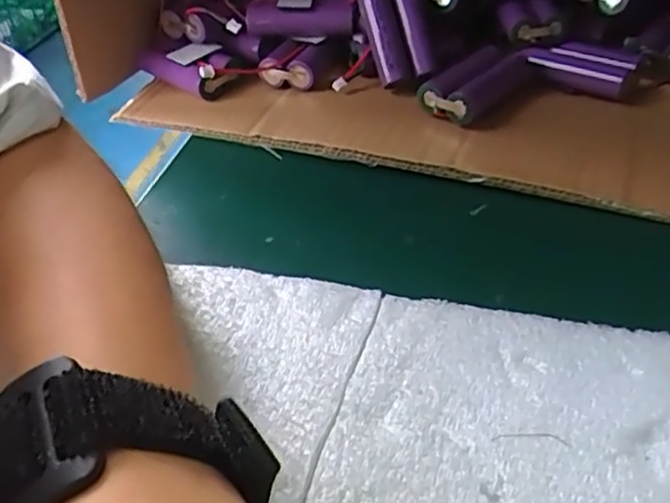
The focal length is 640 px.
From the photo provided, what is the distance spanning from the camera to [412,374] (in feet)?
0.75

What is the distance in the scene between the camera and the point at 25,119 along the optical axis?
9.20 inches

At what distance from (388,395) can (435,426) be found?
0.02 meters

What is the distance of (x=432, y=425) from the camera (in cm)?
21.5

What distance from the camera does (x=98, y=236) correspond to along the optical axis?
0.22 meters

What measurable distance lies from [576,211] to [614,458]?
0.476 ft

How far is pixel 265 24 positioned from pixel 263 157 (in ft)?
0.32

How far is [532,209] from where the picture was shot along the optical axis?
0.32m

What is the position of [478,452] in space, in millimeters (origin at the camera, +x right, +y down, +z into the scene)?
(46, 64, 206)

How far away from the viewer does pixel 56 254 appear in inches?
8.29

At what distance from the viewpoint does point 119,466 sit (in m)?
0.13

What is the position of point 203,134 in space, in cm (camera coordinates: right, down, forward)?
(-7.6, -6.8, 37.3)

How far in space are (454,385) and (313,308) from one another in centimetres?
6.3

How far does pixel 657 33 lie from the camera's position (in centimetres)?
39.3

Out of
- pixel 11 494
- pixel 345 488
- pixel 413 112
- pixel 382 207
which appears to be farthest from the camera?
pixel 413 112

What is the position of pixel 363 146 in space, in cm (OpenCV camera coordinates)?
(1.5, -5.5, 33.9)

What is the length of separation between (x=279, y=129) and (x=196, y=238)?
0.08 meters

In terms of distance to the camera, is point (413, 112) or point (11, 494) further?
point (413, 112)

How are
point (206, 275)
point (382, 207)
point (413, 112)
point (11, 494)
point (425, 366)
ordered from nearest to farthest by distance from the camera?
point (11, 494)
point (425, 366)
point (206, 275)
point (382, 207)
point (413, 112)

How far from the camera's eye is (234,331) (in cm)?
24.8

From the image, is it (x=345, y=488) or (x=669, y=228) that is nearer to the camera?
(x=345, y=488)

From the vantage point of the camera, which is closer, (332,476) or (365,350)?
(332,476)

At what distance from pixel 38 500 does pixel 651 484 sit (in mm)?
168
